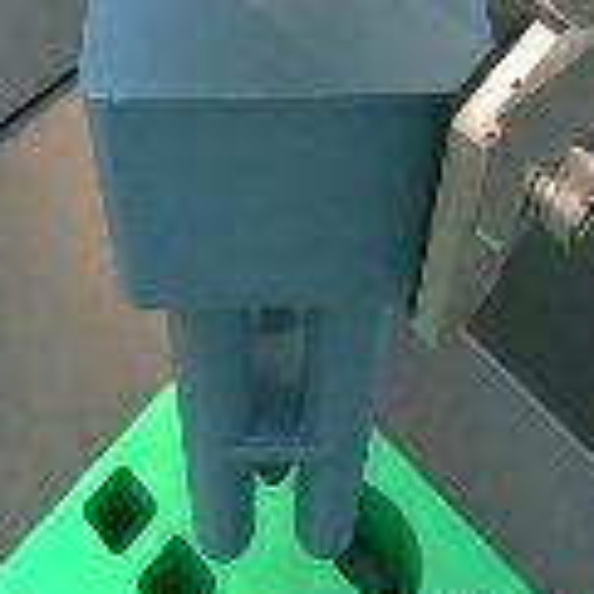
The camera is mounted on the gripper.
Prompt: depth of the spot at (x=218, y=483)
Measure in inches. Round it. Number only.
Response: 8

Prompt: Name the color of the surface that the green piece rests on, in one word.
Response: Gray

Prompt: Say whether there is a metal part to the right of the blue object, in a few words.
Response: Yes, there is one

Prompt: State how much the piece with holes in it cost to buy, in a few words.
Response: Can't tell from the photo

